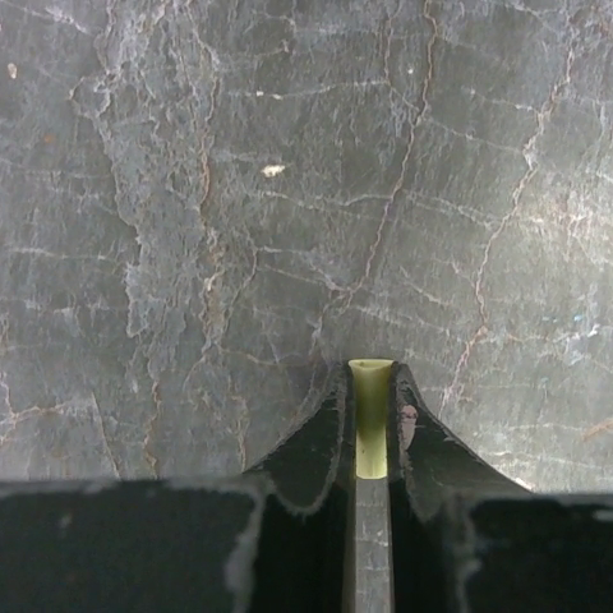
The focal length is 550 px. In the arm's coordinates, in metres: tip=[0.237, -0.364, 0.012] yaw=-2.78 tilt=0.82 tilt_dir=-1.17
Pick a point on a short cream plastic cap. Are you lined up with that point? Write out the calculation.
Short cream plastic cap: at (370, 432)
Where the gripper would land if lowered straight down: (375, 374)
Error right in the image ~ -0.001 m
Error up in the image ~ -0.013 m
Image right, in the arm's axes = (cos(yaw), sin(yaw)) = (cos(-2.78), sin(-2.78)) = (-0.935, -0.354)
Image up, in the arm's axes = (-sin(yaw), cos(yaw)) = (0.354, -0.935)
Move = error right * image right + error up * image up = -0.001 * (-0.935, -0.354) + (-0.013) * (0.354, -0.935) = (-0.004, 0.013) m
New position = tip + move = (0.237, -0.364) + (-0.004, 0.013) = (0.233, -0.351) m
Length of the move = sqrt((-0.004)**2 + 0.013**2) = 0.014 m
Lined up (within 0.02 m)? 0.014 < 0.02, so yes
